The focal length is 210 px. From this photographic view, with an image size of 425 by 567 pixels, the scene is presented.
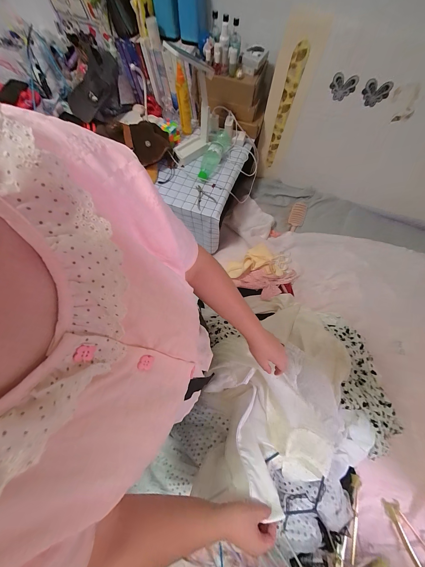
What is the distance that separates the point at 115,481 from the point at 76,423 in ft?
0.25

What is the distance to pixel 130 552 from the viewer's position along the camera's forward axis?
27.6 centimetres

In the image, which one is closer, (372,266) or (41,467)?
(41,467)

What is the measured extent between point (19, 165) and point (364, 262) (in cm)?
112.0

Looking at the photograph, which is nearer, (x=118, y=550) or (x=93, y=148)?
(x=93, y=148)

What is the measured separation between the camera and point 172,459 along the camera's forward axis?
581mm

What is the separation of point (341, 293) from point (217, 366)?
2.152 feet

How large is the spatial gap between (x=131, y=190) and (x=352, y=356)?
84.7cm

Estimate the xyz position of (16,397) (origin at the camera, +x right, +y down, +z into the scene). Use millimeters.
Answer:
(-138, 80, 148)

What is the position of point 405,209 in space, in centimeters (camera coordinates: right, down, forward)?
(89.3, -34.2, 97.2)

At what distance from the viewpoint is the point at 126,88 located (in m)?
0.85

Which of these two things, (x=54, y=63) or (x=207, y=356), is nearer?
(x=207, y=356)

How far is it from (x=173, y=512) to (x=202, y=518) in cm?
5.0

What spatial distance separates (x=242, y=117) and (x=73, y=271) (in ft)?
3.15

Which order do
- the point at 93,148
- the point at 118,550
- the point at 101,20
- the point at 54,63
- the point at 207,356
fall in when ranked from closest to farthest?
the point at 93,148 → the point at 118,550 → the point at 207,356 → the point at 101,20 → the point at 54,63

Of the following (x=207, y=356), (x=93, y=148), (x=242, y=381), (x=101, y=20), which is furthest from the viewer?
(x=101, y=20)

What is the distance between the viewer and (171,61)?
727mm

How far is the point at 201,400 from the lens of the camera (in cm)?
59.3

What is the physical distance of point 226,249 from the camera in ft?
3.24

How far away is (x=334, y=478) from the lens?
1.770 feet

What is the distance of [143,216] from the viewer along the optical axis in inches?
8.71

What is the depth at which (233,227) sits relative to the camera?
1.00 m

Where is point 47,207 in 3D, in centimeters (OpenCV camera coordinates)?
(-12.1, -5.6, 15.4)
